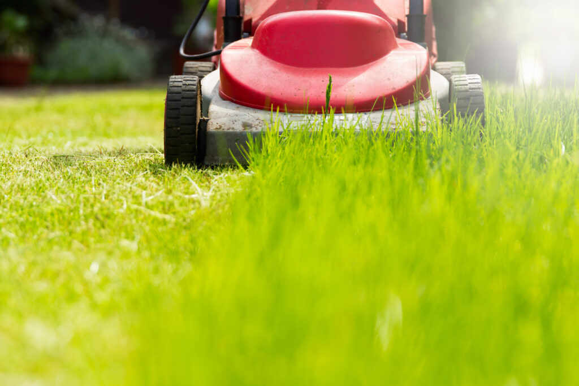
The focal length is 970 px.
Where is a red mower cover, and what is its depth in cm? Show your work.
Location: (322, 55)
Endpoints: (221, 64), (430, 64)
Size in the image = 430 − 221 = 209 px
Actual size ≈ 32.5 cm
Depth = focal length × actual size / size in the image = 970 × 32.5 / 209 = 150.8 cm
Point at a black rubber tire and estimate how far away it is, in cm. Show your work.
Location: (182, 120)
Endpoints: (179, 163), (185, 76)
Size in the image = √((185 − 179)² + (163 − 76)²) = 87 px
Actual size ≈ 13.1 cm
Depth = focal length × actual size / size in the image = 970 × 13.1 / 87 = 146.1 cm
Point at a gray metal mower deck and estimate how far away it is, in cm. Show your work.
Location: (255, 120)
Endpoints: (207, 127), (446, 104)
Size in the image = √((446 − 207)² + (127 − 104)²) = 240 px
Actual size ≈ 36.3 cm
Depth = focal length × actual size / size in the image = 970 × 36.3 / 240 = 146.7 cm
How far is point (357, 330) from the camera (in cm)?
88.6
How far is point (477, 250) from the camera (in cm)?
100.7
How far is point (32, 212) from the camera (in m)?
1.212
